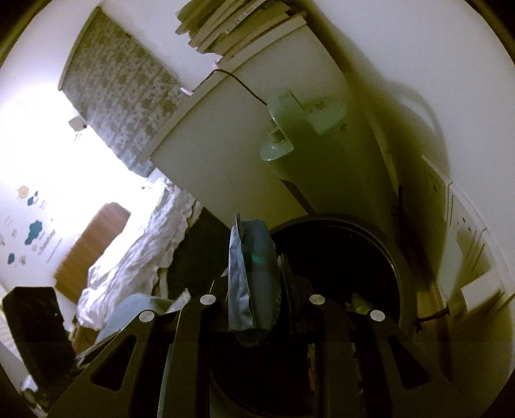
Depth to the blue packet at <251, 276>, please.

0.087 meters

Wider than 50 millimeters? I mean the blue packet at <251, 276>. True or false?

False

